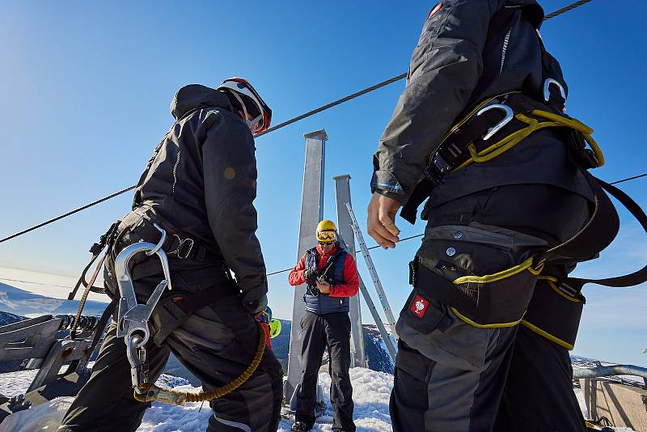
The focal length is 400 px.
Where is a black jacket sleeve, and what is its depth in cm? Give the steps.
Pixel: (234, 200)
Edges: (222, 111), (249, 300)
Size in the image = √((249 - 222)² + (300 - 111)²) = 191 px
True size ≈ 53.4 cm
Depth = focal length × true size / size in the image = 400 × 53.4 / 191 = 111.8 cm
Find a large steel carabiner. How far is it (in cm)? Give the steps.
Pixel: (501, 123)
Edges: (483, 140), (505, 105)
Size in the image = √((505 - 483)² + (140 - 105)²) = 41 px
True size ≈ 7.9 cm
Depth = focal length × true size / size in the image = 400 × 7.9 / 41 = 77.1 cm
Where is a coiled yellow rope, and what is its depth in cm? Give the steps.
Pixel: (204, 396)
Edges: (139, 400), (262, 357)
Size in the image = √((262 - 139)² + (400 - 357)²) = 130 px
True size ≈ 33.1 cm
Depth = focal length × true size / size in the image = 400 × 33.1 / 130 = 101.8 cm
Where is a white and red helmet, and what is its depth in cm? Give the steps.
Pixel: (249, 103)
Edges: (230, 78), (268, 128)
Size in the image = √((268 - 230)² + (128 - 78)²) = 63 px
True size ≈ 23.1 cm
Depth = focal length × true size / size in the image = 400 × 23.1 / 63 = 146.7 cm
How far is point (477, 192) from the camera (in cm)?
76.2
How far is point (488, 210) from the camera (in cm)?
74.7
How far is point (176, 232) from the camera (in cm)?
109.3
